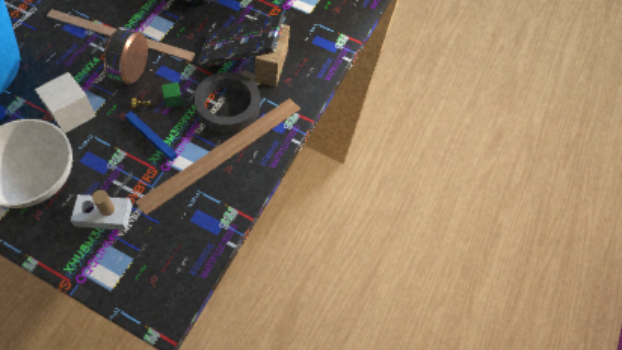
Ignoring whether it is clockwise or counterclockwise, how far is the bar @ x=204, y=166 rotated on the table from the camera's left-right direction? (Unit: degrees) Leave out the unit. 42
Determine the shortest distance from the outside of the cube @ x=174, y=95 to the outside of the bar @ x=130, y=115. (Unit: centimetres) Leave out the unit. 4.7
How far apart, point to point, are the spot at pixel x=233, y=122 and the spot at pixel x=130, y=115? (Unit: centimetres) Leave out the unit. 16.2
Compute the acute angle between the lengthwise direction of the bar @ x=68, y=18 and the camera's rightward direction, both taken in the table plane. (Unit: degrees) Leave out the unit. 17
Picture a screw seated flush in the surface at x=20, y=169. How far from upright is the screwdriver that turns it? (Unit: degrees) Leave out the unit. 2
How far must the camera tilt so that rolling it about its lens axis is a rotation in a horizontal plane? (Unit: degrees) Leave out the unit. 29
